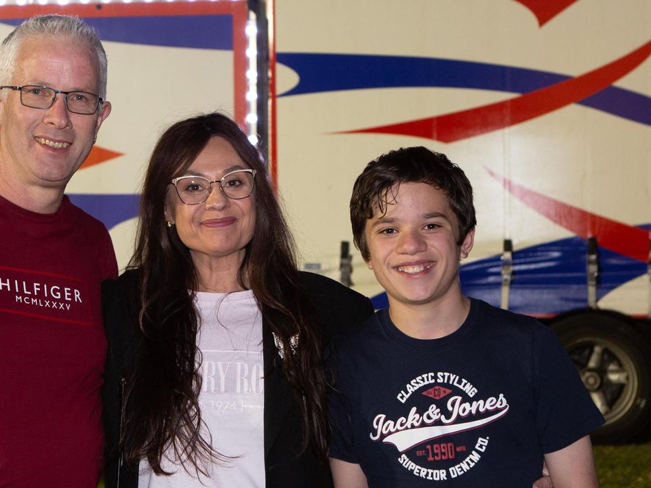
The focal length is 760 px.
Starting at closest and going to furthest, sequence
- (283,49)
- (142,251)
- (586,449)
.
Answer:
(586,449) → (142,251) → (283,49)

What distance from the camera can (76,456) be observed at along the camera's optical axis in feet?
7.07

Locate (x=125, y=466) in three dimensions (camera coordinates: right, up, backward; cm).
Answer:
(-58, -65, -220)

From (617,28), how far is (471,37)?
1.03m

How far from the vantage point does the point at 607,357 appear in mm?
5870

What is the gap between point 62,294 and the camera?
87.4 inches

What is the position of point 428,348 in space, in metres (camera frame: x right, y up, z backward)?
(0.29, -0.29, -2.13)

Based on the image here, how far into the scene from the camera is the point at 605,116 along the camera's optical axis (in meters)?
5.57

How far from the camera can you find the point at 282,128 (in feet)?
18.1

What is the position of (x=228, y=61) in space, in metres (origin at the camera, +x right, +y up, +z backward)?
(-0.70, 1.31, -5.46)

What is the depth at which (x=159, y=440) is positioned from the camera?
84.1 inches

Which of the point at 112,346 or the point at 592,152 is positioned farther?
the point at 592,152

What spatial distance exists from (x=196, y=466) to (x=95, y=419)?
37cm

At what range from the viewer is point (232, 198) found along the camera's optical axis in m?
2.38

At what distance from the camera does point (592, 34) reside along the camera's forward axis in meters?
5.55

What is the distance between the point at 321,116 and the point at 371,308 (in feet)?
10.3

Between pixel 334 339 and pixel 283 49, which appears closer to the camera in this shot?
pixel 334 339

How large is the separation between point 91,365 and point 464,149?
12.8 ft

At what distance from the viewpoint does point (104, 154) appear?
18.1ft

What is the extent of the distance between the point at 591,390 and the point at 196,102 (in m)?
3.66

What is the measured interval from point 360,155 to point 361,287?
96cm

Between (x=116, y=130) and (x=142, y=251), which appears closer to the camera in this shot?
(x=142, y=251)

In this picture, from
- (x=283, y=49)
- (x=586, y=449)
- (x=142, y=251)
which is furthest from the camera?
(x=283, y=49)
